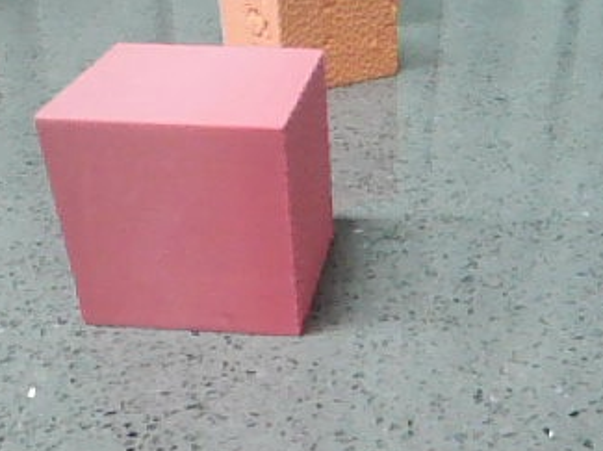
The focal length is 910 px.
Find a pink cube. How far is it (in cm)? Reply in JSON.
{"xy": [193, 186], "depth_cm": 22.8}
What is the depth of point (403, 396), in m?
0.229
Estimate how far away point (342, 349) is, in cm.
24.6
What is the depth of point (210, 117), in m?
0.223
